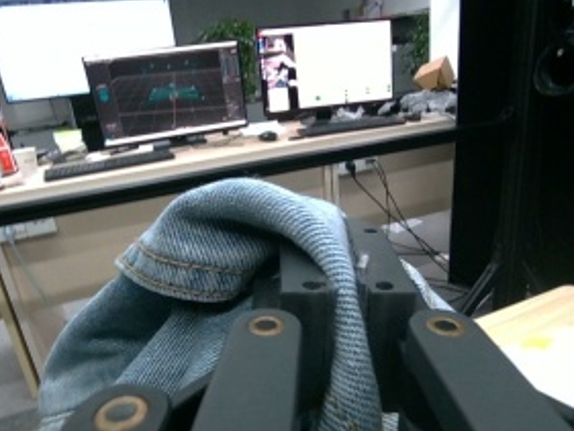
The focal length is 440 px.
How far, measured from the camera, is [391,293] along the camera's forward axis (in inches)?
3.30

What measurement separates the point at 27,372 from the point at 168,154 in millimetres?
909

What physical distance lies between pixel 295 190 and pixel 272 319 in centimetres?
165.9

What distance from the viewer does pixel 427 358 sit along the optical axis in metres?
0.065

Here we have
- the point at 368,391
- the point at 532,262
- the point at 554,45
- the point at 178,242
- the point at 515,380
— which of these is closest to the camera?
the point at 515,380

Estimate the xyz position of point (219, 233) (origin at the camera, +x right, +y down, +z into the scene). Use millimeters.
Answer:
(-18, 5, 120)

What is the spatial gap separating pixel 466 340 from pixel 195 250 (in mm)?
73

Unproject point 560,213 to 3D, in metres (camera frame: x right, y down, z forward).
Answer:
(0.862, -0.006, 1.380)

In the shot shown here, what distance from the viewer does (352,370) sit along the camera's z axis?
82mm

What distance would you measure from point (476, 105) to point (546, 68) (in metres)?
0.210

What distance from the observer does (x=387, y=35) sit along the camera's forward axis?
201.3 cm

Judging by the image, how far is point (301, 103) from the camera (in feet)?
6.590

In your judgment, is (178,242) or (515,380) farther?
(178,242)

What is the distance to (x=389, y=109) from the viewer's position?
204.9 centimetres

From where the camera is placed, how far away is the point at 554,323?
0.631 meters

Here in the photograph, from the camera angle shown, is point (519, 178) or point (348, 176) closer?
point (519, 178)

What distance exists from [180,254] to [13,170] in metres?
1.531

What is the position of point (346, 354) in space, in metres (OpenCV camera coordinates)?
(0.011, 0.026, 0.083)

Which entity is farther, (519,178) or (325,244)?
(519,178)

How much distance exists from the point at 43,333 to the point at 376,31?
1848 millimetres

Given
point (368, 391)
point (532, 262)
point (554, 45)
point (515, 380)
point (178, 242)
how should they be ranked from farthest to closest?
point (532, 262) > point (554, 45) > point (178, 242) > point (368, 391) > point (515, 380)

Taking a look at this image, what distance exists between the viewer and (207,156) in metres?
1.571

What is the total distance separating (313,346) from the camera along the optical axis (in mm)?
83
